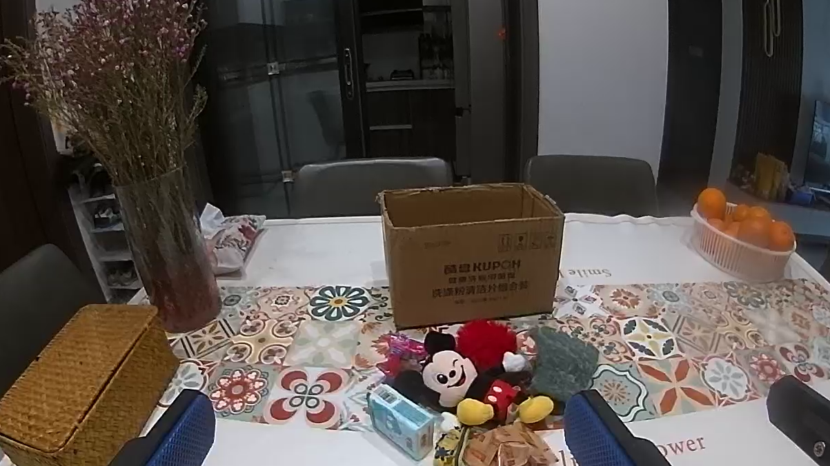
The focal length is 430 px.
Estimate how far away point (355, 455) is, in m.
0.41
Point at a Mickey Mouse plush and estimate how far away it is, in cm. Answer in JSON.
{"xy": [463, 380], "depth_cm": 43.6}
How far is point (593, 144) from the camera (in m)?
1.59
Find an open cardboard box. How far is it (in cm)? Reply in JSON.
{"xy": [470, 256], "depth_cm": 53.5}
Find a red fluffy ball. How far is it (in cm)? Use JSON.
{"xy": [488, 340], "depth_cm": 47.7}
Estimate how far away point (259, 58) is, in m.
1.65
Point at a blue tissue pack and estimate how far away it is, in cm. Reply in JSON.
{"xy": [403, 420], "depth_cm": 38.7}
